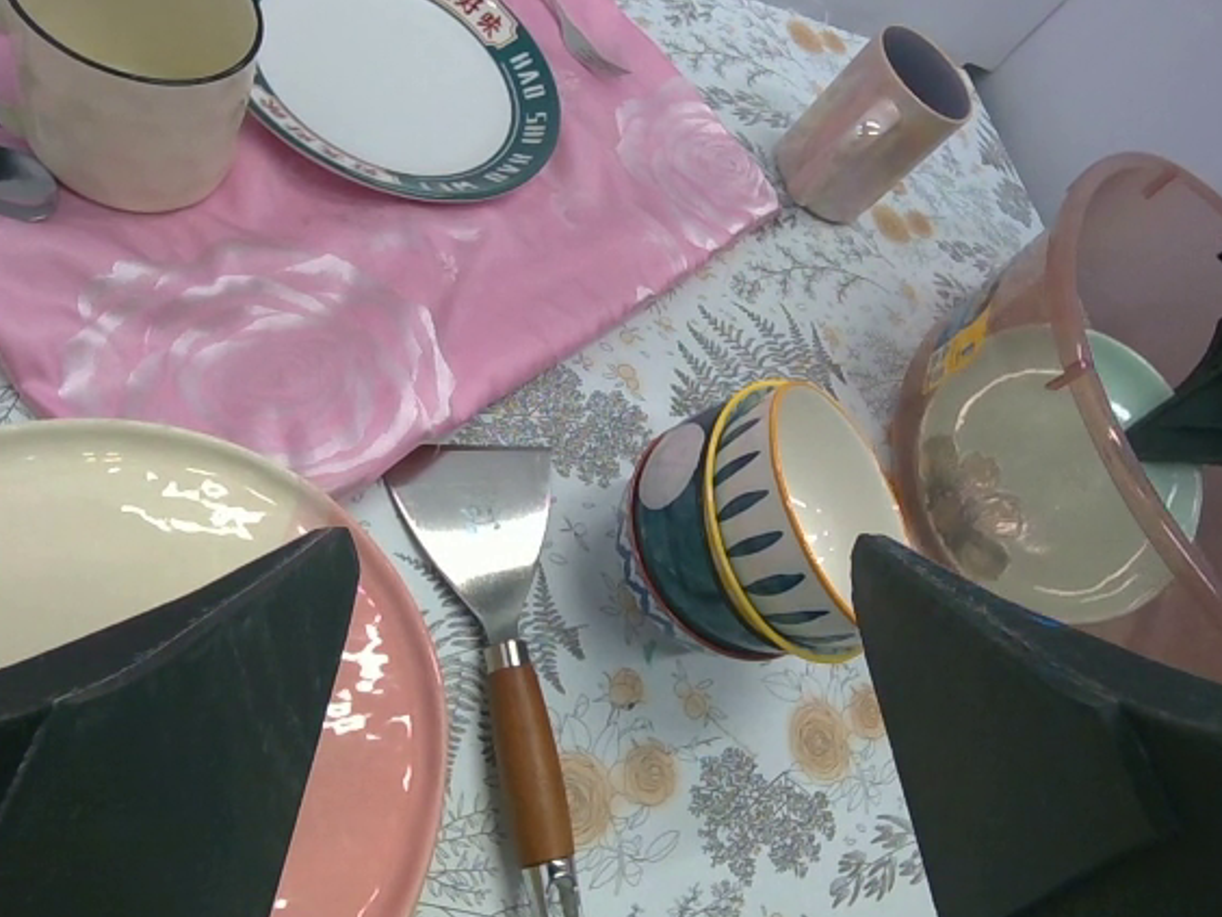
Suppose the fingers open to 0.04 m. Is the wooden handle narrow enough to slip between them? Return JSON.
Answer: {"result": true}
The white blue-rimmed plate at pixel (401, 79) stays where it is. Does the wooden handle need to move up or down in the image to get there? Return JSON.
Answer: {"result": "up"}
